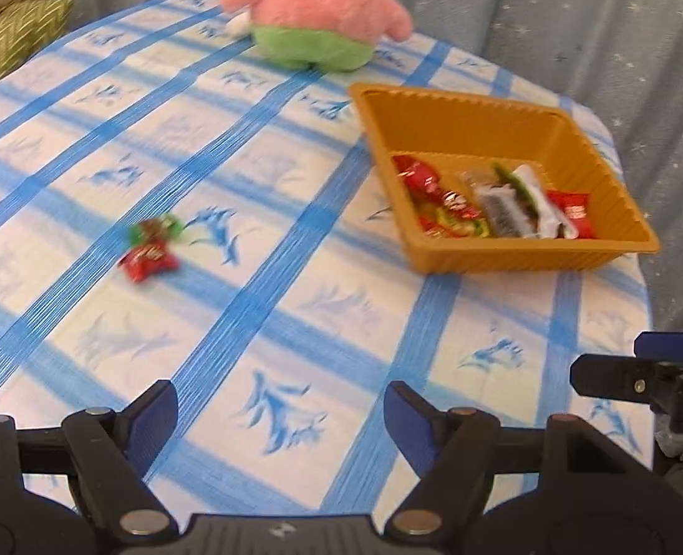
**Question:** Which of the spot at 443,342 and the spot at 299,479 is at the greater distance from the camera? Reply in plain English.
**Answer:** Of the two, the spot at 443,342 and the spot at 299,479, the farther is the spot at 443,342.

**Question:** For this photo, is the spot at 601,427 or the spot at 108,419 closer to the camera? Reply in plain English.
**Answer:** The spot at 601,427 and the spot at 108,419 differ in depth, and the closer of them is the spot at 108,419.

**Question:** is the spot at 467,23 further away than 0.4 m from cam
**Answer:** Yes.

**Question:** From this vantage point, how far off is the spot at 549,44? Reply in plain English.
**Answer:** In camera coordinates, the spot at 549,44 has a depth of 0.730 m.

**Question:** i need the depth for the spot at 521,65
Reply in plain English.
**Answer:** The camera's distance to the spot at 521,65 comes out to 0.782 m.

